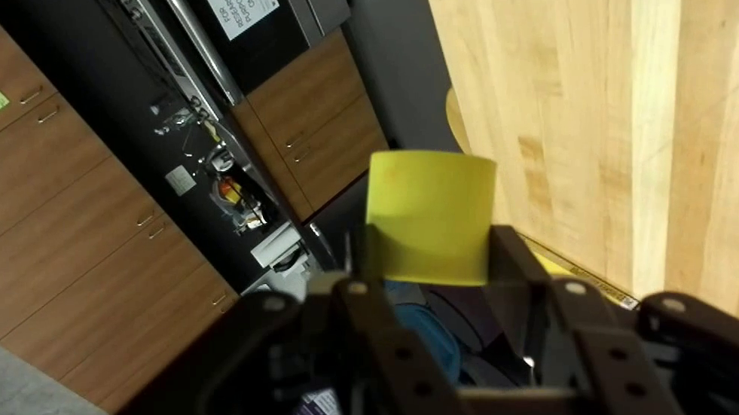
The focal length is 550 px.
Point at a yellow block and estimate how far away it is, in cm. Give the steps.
Location: (429, 186)
Endpoints: (424, 281), (434, 151)
Apparent size = √((434 − 424)² + (281 − 151)²) = 130 px
Actual size ≈ 3.7 cm
Distance from the camera = focal length × actual size / apparent size = 550 × 3.7 / 130 = 15.7 cm
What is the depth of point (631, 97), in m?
0.35
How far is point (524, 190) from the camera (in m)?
0.54
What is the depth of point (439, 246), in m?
0.16
